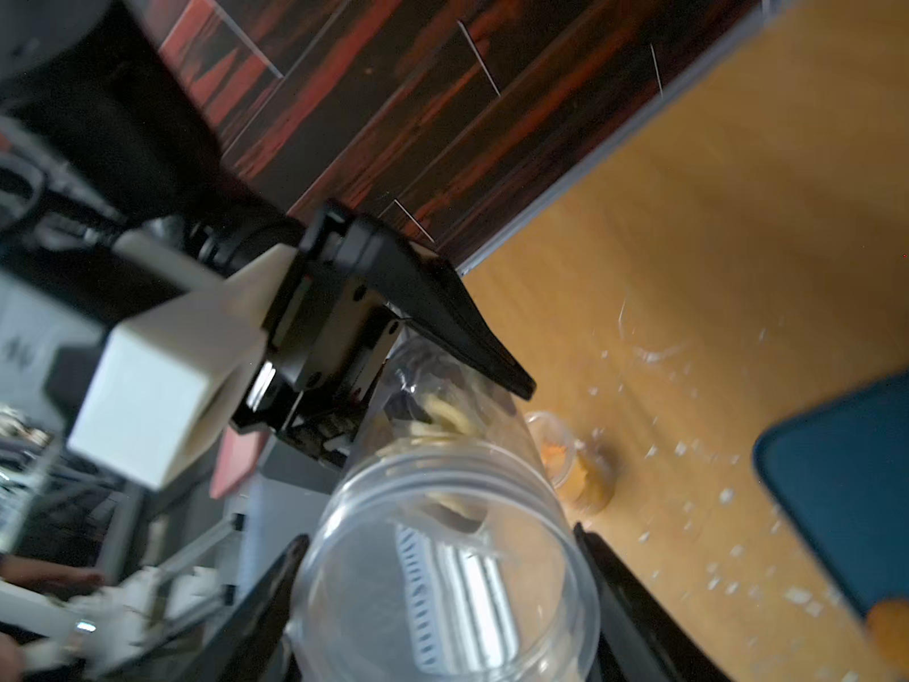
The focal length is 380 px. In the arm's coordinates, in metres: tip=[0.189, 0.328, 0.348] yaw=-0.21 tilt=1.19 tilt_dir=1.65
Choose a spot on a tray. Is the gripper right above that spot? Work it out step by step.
Tray: pixel (890, 473)
Where the gripper would land: (441, 555)
Offset right in the image ~ 0.164 m
Offset up in the image ~ 0.079 m
Image right, in the arm's axes = (cos(yaw), sin(yaw)) = (cos(-0.21), sin(-0.21)) = (0.978, -0.208)
Image up, in the arm's axes = (-sin(yaw), cos(yaw)) = (0.208, 0.978)
Move = offset right * image right + offset up * image up = 0.164 * (0.978, -0.208) + 0.079 * (0.208, 0.978) = (0.177, 0.043) m
Target = tip + move = (0.189, 0.328) + (0.177, 0.043) = (0.366, 0.371) m
Distance to move = sqrt(0.177**2 + 0.043**2) = 0.182 m
Lined up (within 0.02 m)? 0.182 >= 0.02, so no
